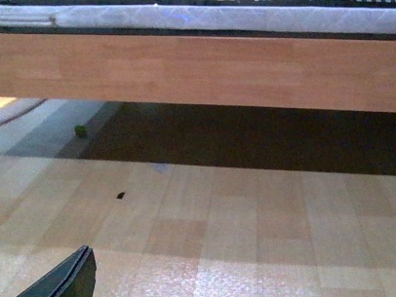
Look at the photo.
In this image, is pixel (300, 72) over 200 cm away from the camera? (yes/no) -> no
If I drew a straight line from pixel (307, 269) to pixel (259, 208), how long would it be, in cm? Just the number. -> 22.9
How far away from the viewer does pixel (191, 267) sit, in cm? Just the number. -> 83.1
